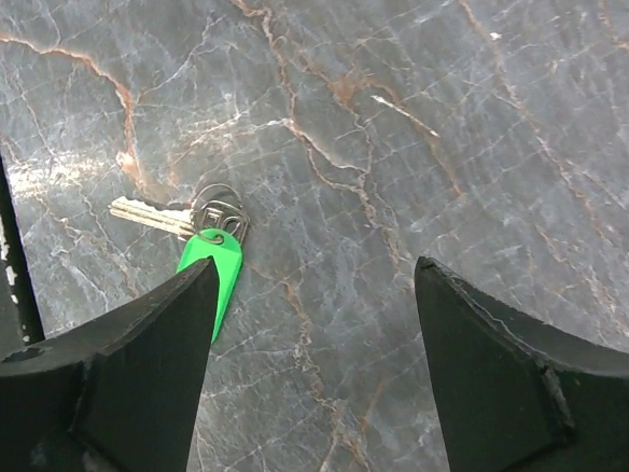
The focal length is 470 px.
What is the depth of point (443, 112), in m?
0.204
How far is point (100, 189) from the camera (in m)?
0.178
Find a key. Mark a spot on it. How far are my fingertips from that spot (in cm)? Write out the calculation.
Where the fingertips would meet: at (315, 267), depth: about 15.0 cm
Key: at (169, 219), depth: about 18.1 cm
Ahead = object depth - fingertip depth = 18.1 - 15.0 = 3.1 cm
Right of the fingertips: about -5.7 cm
Down from the fingertips: about -1.5 cm
Straight-line distance = sqrt(ahead^2 + right^2 + down^2) = sqrt(3.1^2 + (-5.7)^2 + (-1.5)^2) = 6.7 cm
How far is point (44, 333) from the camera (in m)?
0.170
